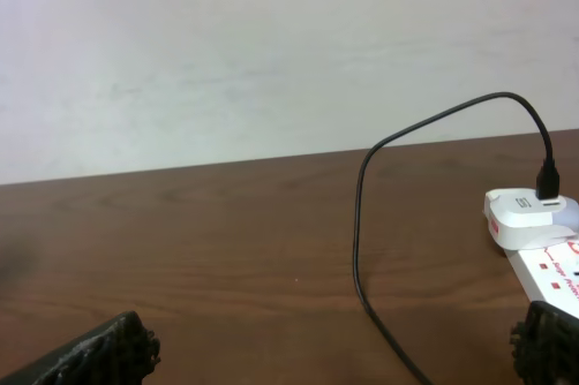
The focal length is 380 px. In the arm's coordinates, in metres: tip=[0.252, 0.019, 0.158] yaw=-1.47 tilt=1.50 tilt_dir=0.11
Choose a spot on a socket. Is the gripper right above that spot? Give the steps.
Socket: at (577, 289)
Spot straight below the gripper: below the image
Offset right in the image: about 0.166 m
Offset up in the image: about 0.144 m
Image right, in the arm's axes = (cos(yaw), sin(yaw)) = (cos(-1.47), sin(-1.47)) = (0.101, -0.995)
Image up, in the arm's axes = (-sin(yaw), cos(yaw)) = (0.995, 0.101)
Move = offset right * image right + offset up * image up = 0.166 * (0.101, -0.995) + 0.144 * (0.995, 0.101) = (0.160, -0.151) m
Goal = tip + move = (0.252, 0.019) + (0.160, -0.151) = (0.412, -0.132) m
Distance to move = sqrt(0.160^2 + (-0.151)^2) = 0.220 m
Lined up (within 0.02 m)? 0.220 >= 0.02, so no
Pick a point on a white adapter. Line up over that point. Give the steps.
White adapter: at (531, 217)
Spot straight below the gripper: below the image
Offset right in the image: about 0.155 m
Offset up in the image: about 0.200 m
Image right, in the arm's axes = (cos(yaw), sin(yaw)) = (cos(-1.47), sin(-1.47)) = (0.101, -0.995)
Image up, in the arm's axes = (-sin(yaw), cos(yaw)) = (0.995, 0.101)
Move = offset right * image right + offset up * image up = 0.155 * (0.101, -0.995) + 0.200 * (0.995, 0.101) = (0.215, -0.134) m
Goal = tip + move = (0.252, 0.019) + (0.215, -0.134) = (0.467, -0.115) m
Distance to move = sqrt(0.215^2 + (-0.134)^2) = 0.253 m
Already lined up (within 0.02 m)? 0.253 >= 0.02, so no
